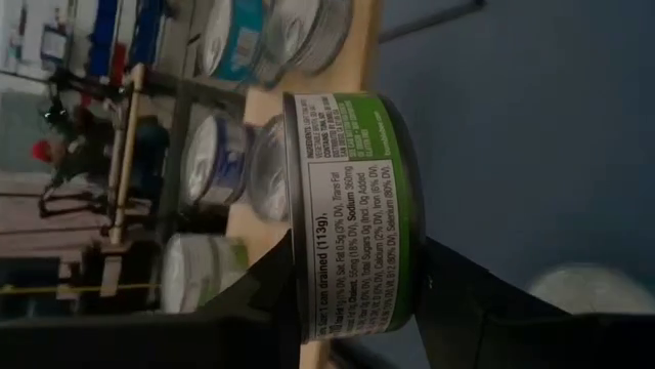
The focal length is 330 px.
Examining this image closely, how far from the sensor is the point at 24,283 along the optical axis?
2.128m

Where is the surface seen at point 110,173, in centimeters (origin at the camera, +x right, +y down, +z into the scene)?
(-164.9, -10.3, 246.7)

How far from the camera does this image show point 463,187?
328mm

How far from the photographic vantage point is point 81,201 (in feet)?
8.088

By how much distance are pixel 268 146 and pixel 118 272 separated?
2742mm

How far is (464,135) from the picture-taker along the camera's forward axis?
1.095ft

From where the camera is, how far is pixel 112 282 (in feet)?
7.930

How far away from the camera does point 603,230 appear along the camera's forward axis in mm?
240

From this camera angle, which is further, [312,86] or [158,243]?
[158,243]

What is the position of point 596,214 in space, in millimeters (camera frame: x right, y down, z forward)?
(198, 20, 244)

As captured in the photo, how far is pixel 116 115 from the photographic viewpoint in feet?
7.883

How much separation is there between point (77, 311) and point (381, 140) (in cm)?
291.5

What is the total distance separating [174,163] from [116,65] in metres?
0.888

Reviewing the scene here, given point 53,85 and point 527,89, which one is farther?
point 53,85

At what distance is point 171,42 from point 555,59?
2.888 m

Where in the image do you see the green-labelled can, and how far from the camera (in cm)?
(352, 214), 8.3 cm

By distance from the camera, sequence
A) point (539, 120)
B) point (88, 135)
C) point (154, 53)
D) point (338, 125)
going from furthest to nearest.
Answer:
point (154, 53) > point (88, 135) > point (539, 120) > point (338, 125)

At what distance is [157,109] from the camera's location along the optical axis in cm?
246.9
